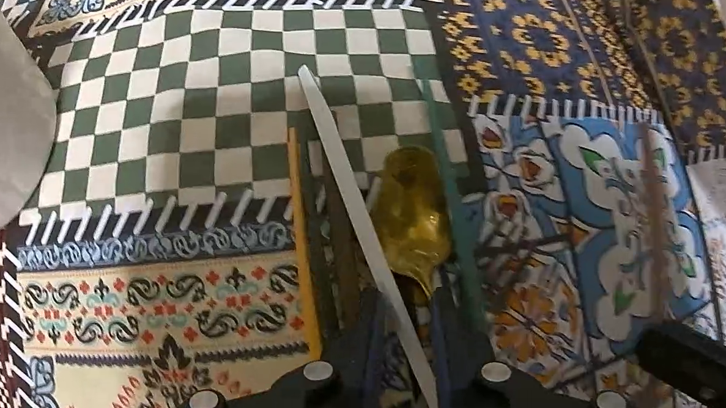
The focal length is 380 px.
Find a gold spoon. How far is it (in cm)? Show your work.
Location: (409, 215)
Opposite edges: (376, 231), (447, 215)
Span in pixels = √((447 - 376)² + (231 - 215)²) = 73 px
True span ≈ 2.7 cm
Depth = focal length × true span / span in pixels = 380 × 2.7 / 73 = 14.1 cm
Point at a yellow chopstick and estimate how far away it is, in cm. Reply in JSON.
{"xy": [311, 325], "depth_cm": 12.1}
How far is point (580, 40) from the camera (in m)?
0.22
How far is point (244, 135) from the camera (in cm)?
13.7
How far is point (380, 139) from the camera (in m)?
0.15
